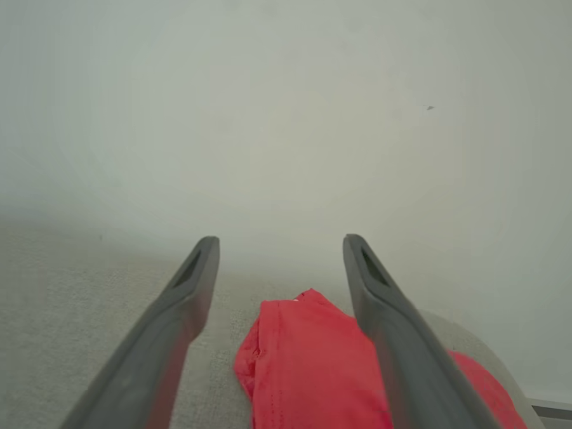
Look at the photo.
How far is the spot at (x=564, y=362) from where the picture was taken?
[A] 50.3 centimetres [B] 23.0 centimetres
A
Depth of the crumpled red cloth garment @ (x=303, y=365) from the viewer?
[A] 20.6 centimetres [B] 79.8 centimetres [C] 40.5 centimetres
A
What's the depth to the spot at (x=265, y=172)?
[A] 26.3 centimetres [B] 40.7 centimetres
B
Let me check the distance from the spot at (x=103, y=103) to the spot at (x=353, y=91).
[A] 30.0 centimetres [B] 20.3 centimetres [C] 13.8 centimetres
A
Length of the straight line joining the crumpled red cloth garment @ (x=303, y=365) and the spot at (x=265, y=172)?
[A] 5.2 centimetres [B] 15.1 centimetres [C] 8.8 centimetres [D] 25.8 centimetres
D
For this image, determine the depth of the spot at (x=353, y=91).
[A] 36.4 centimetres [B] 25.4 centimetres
A
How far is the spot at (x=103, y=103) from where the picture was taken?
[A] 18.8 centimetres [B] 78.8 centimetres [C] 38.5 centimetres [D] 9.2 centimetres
C
